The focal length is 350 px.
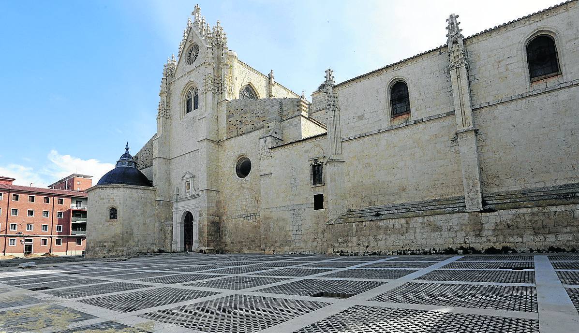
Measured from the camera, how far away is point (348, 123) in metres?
18.3

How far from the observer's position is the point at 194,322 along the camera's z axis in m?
3.99

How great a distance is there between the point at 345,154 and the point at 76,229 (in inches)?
1822

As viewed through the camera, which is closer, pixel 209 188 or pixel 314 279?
pixel 314 279

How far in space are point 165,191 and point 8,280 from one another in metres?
19.5

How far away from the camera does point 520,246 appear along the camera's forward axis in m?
11.7

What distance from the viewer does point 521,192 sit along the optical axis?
12.8m

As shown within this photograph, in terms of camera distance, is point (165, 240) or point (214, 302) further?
point (165, 240)

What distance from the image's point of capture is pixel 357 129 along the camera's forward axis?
18.0 metres

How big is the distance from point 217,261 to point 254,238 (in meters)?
7.88

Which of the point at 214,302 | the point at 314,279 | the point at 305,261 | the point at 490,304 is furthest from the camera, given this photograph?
the point at 305,261

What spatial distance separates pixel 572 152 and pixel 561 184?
1187 millimetres

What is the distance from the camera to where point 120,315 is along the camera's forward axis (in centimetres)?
443

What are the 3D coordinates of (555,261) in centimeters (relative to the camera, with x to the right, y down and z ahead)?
(663, 237, 864)

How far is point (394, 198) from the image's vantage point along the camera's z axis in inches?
631

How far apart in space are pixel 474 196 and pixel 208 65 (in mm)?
22204

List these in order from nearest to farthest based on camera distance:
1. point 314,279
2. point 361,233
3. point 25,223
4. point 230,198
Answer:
point 314,279, point 361,233, point 230,198, point 25,223

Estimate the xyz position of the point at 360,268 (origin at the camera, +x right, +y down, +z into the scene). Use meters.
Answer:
(1.89, 2.71, 9.19)

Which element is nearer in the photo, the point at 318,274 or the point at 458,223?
the point at 318,274

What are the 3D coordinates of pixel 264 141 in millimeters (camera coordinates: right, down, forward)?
(-1611, -1611, 22609)

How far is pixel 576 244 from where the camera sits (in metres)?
10.8

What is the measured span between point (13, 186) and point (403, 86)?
160 ft

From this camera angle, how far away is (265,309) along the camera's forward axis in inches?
176
